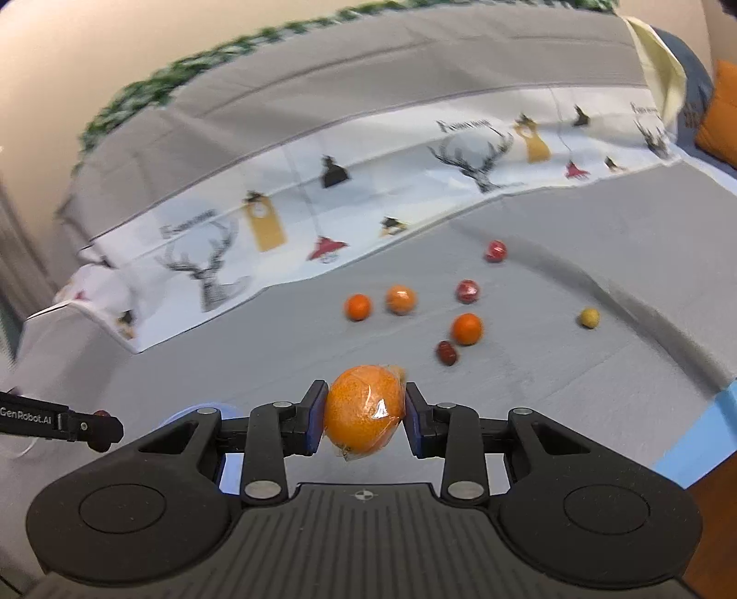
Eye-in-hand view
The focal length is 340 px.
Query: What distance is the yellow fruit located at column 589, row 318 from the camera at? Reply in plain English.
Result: Depth: 14.2 inches.
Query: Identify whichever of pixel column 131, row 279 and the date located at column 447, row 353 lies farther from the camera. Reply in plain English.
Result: I think pixel column 131, row 279.
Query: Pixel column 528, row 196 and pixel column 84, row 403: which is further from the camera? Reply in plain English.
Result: It's pixel column 528, row 196.
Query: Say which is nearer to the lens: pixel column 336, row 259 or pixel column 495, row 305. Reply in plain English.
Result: Pixel column 495, row 305 is closest.
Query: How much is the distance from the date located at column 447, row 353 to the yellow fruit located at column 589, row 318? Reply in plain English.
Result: Estimated: 7.3 inches.
